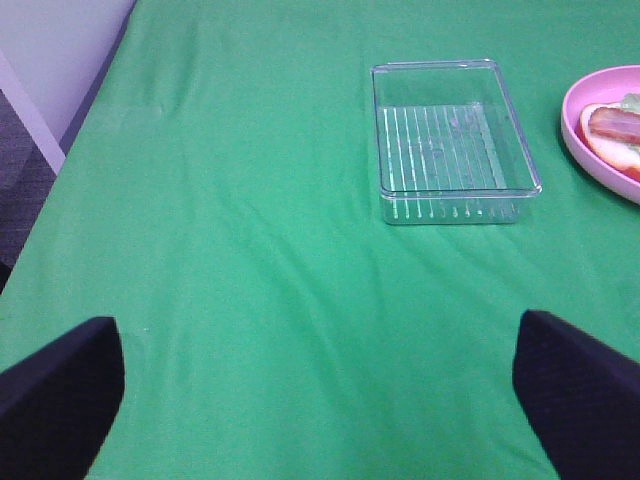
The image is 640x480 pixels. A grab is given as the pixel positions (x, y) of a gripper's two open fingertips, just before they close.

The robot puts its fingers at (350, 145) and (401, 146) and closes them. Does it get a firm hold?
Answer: Yes

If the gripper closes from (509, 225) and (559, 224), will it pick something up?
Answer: No

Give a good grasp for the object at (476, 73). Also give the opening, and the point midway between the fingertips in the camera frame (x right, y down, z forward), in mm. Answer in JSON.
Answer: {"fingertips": [[475, 130], [522, 111]], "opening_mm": 60, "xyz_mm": [186, -100, 510]}

